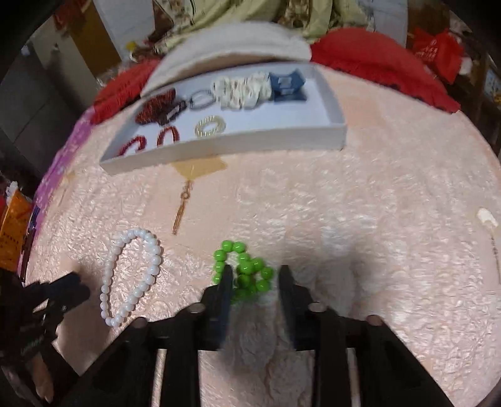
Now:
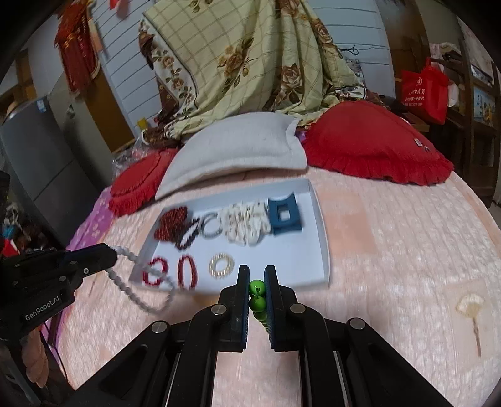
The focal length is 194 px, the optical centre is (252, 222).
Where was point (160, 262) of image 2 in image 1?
[138, 141]
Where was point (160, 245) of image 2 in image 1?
[141, 128]
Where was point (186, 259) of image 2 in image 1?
[169, 130]
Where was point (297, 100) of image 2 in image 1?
[301, 26]
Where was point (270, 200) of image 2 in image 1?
[271, 74]
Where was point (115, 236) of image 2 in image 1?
[93, 141]
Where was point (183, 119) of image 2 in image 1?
[177, 35]
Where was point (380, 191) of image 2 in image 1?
[387, 93]
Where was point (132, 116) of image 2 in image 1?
[121, 40]
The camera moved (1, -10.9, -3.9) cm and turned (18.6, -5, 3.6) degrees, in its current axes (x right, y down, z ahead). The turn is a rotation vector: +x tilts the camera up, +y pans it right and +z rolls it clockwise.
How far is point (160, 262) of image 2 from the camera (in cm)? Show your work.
Match in image 1: (138, 141)
Lens distortion: too large to triangulate
Depth by eye ≈ 34.3 cm
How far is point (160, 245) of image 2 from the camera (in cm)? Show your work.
Match in image 1: (141, 128)
Lens distortion: too large to triangulate
Depth by eye ≈ 38.1 cm
